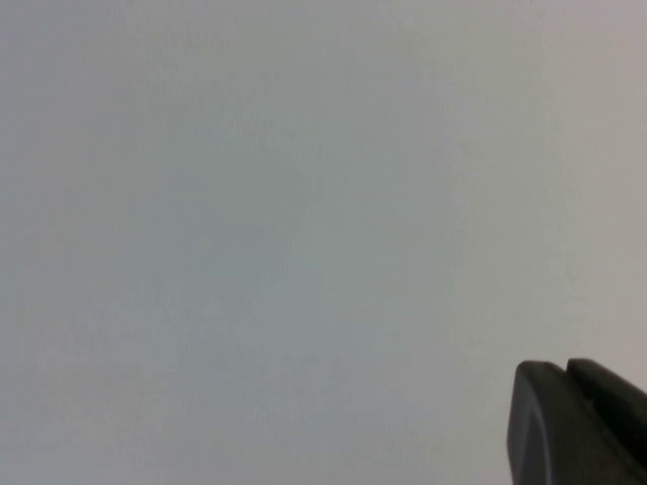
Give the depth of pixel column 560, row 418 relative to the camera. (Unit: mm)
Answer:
87 mm, roughly.
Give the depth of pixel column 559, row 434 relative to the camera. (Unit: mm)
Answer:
83 mm, roughly.
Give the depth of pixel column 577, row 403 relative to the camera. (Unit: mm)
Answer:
91 mm, roughly.
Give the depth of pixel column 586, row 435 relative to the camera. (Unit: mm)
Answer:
82 mm, roughly.
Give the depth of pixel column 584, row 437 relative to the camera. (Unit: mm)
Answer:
82 mm, roughly.
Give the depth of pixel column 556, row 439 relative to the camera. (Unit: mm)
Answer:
82 mm, roughly.
